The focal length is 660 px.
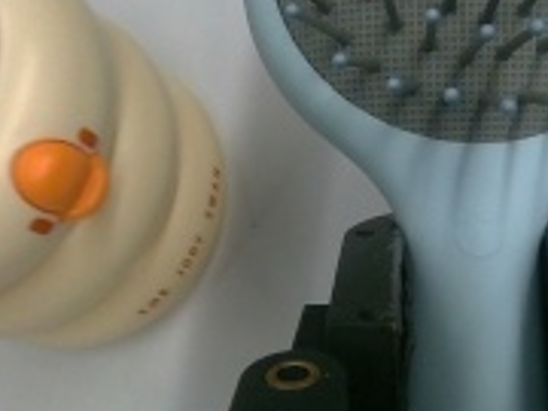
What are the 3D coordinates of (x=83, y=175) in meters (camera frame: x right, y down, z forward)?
(-0.042, -0.007, 0.162)

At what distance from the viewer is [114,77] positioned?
18.4cm

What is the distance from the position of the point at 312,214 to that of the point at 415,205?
14.4 cm

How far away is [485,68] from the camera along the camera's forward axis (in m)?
0.081

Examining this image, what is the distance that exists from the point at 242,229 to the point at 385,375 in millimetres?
172

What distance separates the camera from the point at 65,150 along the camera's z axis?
15.8 centimetres

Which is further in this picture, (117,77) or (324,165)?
(324,165)

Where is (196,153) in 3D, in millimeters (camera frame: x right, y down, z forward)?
(-23, -16, 217)

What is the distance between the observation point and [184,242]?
0.702ft

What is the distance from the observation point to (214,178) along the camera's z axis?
223 millimetres

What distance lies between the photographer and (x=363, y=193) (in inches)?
8.88

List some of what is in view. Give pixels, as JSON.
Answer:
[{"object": "pale blue hairbrush", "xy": [485, 62]}]

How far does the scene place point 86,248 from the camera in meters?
0.184

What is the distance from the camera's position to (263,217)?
9.32 inches

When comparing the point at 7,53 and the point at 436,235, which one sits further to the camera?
the point at 7,53

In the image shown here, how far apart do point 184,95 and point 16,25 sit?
72mm

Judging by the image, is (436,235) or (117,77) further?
(117,77)

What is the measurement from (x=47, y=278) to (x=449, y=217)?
0.418ft
